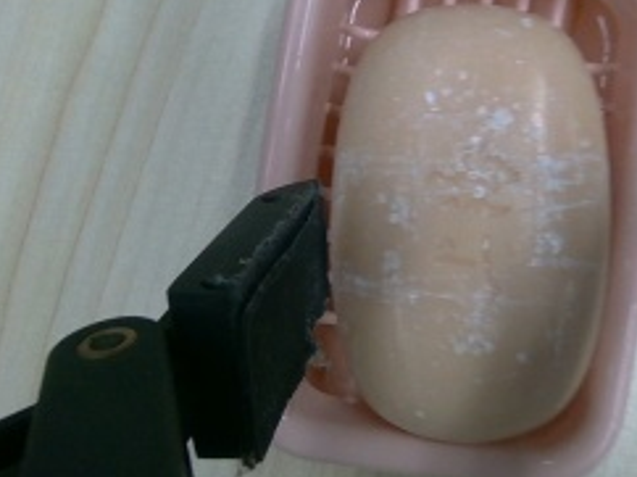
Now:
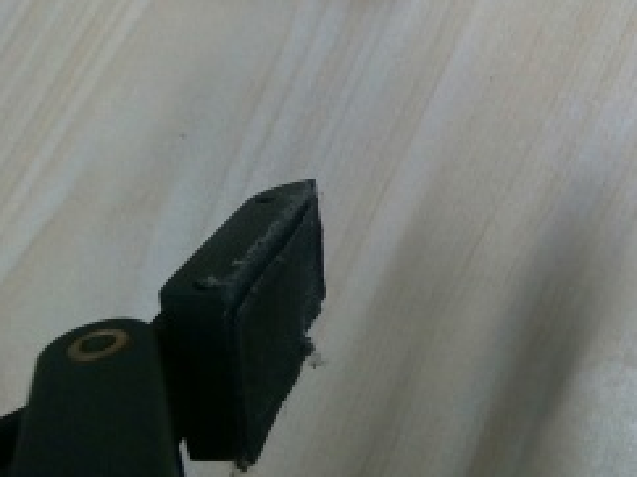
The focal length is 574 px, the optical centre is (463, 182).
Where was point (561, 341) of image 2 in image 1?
out of view
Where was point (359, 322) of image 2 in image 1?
out of view
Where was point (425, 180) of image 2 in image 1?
out of view
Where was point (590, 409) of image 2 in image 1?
out of view
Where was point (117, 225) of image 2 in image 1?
out of view
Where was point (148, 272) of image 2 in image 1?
out of view
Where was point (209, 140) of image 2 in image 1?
out of view
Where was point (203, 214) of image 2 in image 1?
out of view
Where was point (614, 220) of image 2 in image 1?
out of view
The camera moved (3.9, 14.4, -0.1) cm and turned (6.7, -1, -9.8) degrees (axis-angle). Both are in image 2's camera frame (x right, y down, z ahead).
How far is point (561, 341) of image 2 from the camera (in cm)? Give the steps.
Match in image 1: out of view, so can't triangulate
Depth by eye ≈ 13.3 cm
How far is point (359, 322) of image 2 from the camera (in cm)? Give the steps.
Match in image 1: out of view, so can't triangulate
Depth by eye ≈ 13.4 cm
